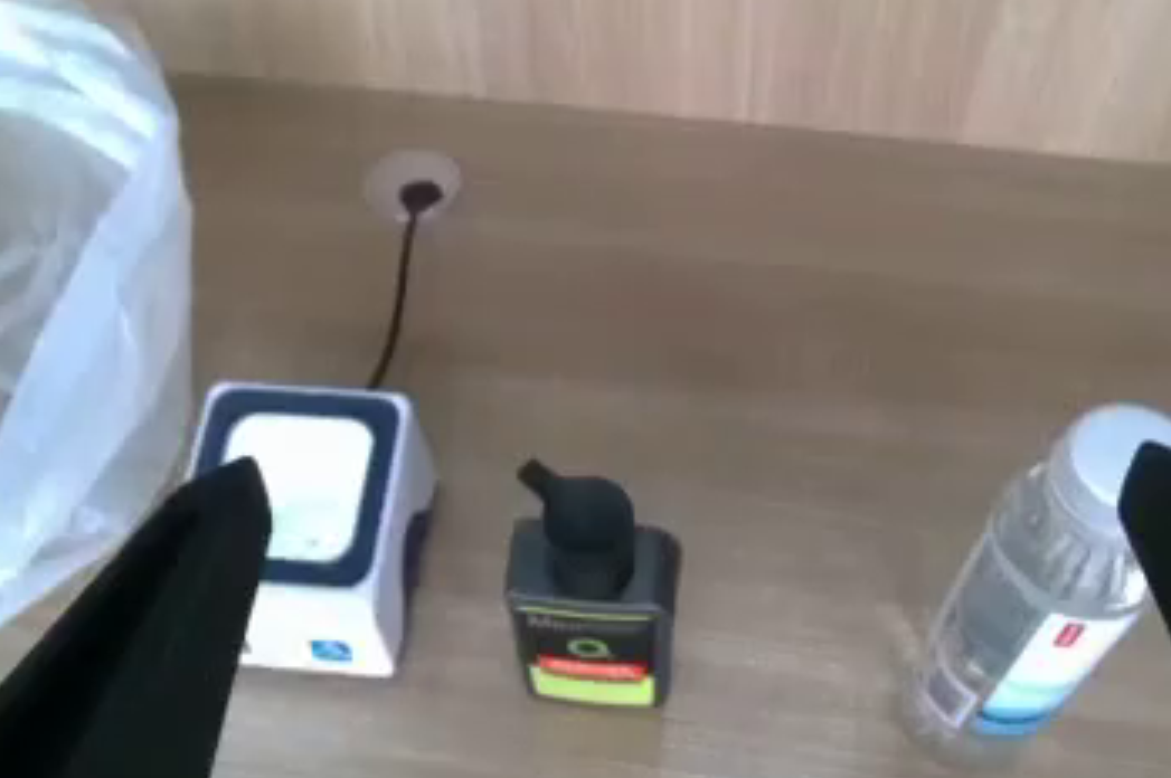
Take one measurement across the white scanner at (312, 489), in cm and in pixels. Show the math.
Actual span ≈ 12.1 cm
Edge pixels: (302, 669), (318, 391)
Apparent span = √((318 - 302)² + (669 - 391)²) = 278 px
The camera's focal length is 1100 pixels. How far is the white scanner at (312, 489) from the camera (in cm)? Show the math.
Depth = focal length × actual span / apparent span = 1100 × 12.1 / 278 = 47.9 cm
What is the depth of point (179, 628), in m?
0.095
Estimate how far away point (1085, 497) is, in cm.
30.7
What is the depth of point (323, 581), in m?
0.440
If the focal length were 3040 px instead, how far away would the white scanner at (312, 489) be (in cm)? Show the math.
Depth = focal length × actual span / apparent span = 3040 × 12.1 / 278 = 132.3 cm
